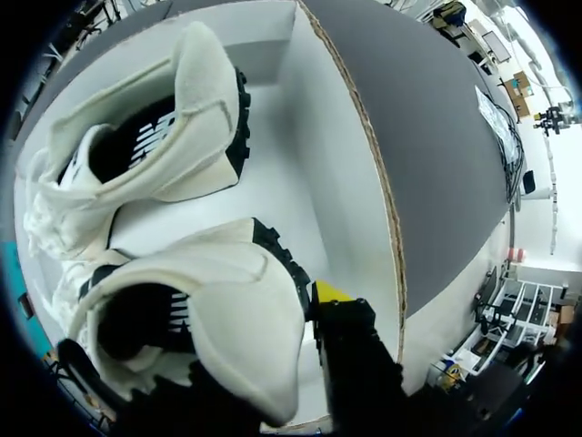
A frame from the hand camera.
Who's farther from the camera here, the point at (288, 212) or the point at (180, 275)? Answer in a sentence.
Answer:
Between the point at (288, 212) and the point at (180, 275), the greater distance from the camera belongs to the point at (288, 212).
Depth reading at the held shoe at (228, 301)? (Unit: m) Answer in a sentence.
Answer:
Seen from the camera, the held shoe at (228, 301) lies at a depth of 0.065 m.
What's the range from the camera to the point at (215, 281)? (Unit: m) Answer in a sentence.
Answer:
The photo places the point at (215, 281) at a depth of 0.068 m.
